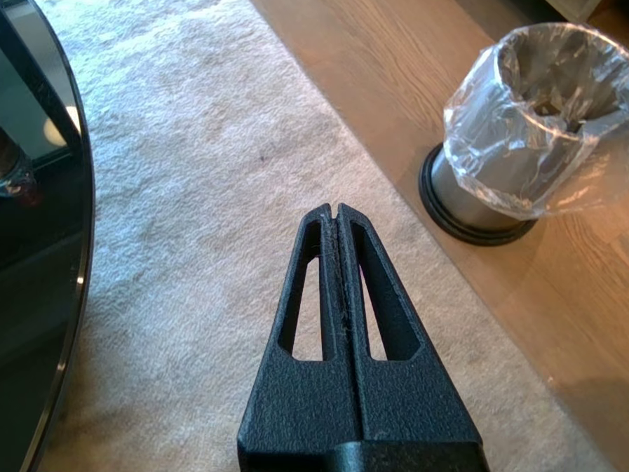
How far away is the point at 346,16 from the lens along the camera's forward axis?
40.79 inches

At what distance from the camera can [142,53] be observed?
0.94 meters

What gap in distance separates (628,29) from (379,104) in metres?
0.47

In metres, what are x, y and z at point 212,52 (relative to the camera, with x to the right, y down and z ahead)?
(-0.216, -0.384, 0.956)

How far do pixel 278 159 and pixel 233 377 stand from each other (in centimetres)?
40.4

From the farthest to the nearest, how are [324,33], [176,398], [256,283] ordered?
[324,33] > [256,283] > [176,398]

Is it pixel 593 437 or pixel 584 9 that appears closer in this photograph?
pixel 593 437

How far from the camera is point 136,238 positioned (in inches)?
30.49

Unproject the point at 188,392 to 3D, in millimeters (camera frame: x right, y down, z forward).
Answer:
(-193, 240, 685)

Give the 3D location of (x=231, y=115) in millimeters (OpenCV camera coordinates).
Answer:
(-165, -237, 897)

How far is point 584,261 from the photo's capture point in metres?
0.83

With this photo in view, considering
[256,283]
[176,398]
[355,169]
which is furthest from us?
[355,169]

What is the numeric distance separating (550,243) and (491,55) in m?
0.39

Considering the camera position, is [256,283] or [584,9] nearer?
[256,283]

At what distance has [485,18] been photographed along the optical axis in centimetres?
107.3

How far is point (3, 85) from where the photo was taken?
37.6cm

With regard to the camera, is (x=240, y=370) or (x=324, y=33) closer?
(x=240, y=370)

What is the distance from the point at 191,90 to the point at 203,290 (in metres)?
0.42

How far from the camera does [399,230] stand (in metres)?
0.82

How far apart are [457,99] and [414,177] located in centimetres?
22.3

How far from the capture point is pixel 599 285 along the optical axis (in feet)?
2.67

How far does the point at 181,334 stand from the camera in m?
0.72

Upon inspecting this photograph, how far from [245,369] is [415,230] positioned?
0.38m
